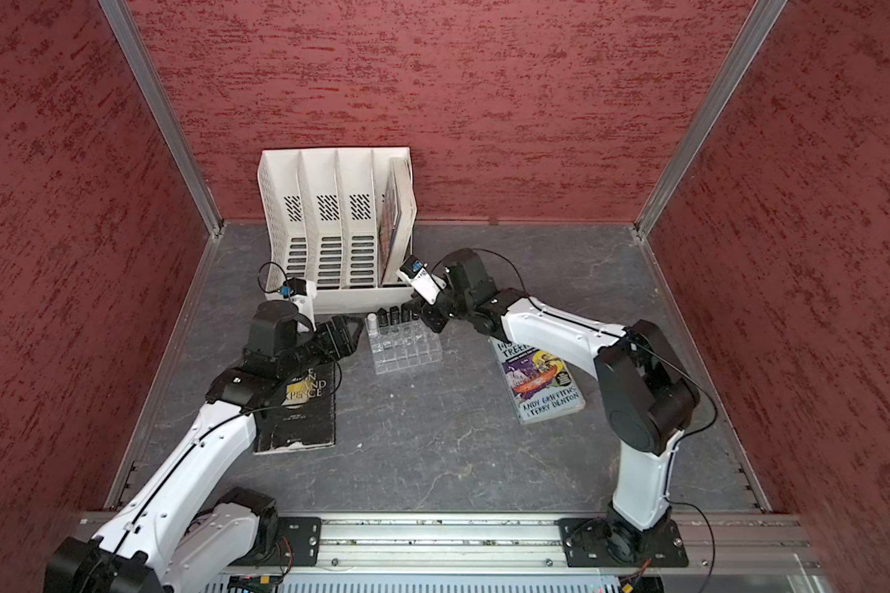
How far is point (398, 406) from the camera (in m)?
0.91
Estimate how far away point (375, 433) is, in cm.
87.4
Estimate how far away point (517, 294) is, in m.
0.70
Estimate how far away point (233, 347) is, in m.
1.00
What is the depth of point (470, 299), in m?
0.73
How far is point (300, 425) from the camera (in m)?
0.86
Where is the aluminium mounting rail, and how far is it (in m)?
(369, 546), 0.762 m
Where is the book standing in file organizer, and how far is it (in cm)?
(397, 198), 93.8 cm
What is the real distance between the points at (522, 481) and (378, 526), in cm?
27.1
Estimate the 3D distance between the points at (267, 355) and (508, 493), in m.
0.51
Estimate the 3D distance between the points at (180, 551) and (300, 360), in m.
0.26
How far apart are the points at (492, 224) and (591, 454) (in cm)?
63.8
